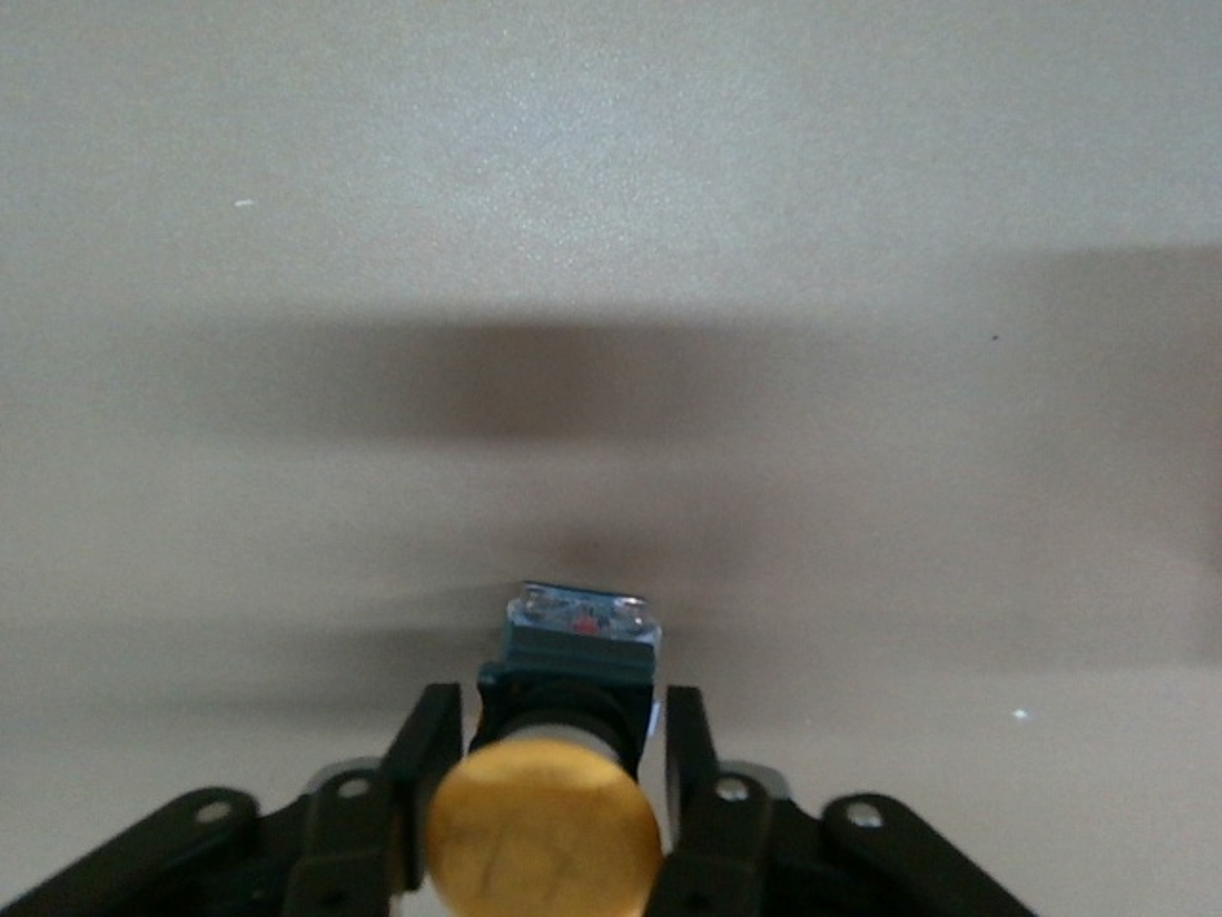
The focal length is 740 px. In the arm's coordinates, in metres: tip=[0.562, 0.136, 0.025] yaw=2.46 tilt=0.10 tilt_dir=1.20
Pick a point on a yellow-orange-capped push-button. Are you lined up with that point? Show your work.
Yellow-orange-capped push-button: at (548, 824)
Spot straight below the gripper: (569, 666)
Offset right in the picture ≈ -0.001 m
Offset up in the picture ≈ 0.015 m, after correcting for the viewing angle (in raw pixels, the point is below the landing spot)
Picture right, in the arm's axes = (cos(yaw), sin(yaw)) = (cos(2.46), sin(2.46)) = (-0.777, 0.630)
Picture up, in the arm's axes = (-sin(yaw), cos(yaw)) = (-0.630, -0.777)
Move = offset right * picture right + offset up * picture up = -0.001 * (-0.777, 0.630) + 0.015 * (-0.630, -0.777) = (-0.009, -0.012) m
Goal = tip + move = (0.562, 0.136) + (-0.009, -0.012) = (0.553, 0.124) m
Length of the move = sqrt((-0.009)^2 + (-0.012)^2) = 0.015 m
Lined up (within 0.02 m)? 0.015 < 0.02, so yes
